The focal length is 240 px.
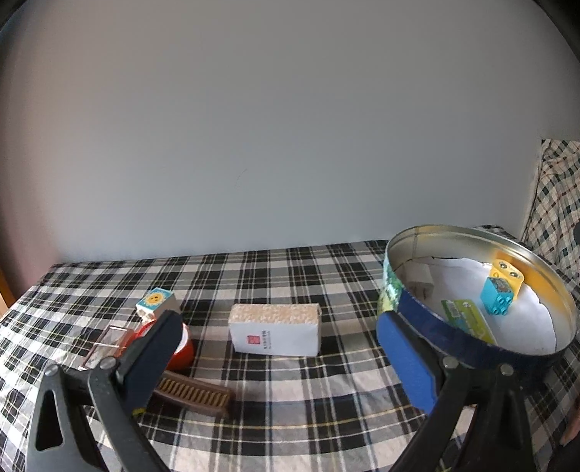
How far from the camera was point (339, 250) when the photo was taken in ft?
1.259

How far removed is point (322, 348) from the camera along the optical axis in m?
0.199

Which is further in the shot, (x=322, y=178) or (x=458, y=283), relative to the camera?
(x=322, y=178)

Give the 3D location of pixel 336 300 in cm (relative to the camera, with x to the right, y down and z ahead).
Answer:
(5.5, 7.5, 26.6)

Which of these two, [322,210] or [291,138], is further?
[322,210]

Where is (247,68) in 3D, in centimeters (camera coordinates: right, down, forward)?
(-6.0, -25.5, 28.8)

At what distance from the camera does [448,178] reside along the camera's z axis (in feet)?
1.258

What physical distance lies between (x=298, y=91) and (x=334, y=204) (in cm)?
19.2

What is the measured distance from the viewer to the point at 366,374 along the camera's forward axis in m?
0.167

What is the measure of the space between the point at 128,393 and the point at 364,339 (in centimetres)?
20.7

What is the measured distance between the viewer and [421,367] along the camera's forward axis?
62mm

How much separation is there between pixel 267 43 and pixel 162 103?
0.191 meters

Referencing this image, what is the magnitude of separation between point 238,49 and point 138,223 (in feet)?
1.113

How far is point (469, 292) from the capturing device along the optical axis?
239 millimetres

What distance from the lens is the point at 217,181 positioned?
0.351m

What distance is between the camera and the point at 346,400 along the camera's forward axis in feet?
0.475

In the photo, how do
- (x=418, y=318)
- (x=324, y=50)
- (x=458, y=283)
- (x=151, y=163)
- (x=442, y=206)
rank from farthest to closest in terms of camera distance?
(x=442, y=206), (x=151, y=163), (x=324, y=50), (x=458, y=283), (x=418, y=318)

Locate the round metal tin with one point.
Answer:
[555,290]
